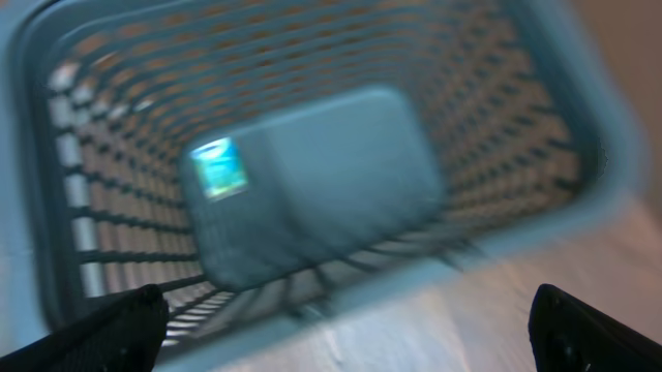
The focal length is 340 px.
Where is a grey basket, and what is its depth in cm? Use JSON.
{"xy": [432, 86], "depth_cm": 45.2}
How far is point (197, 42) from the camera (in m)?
0.33
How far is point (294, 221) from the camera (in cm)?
46.8
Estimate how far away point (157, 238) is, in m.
0.35
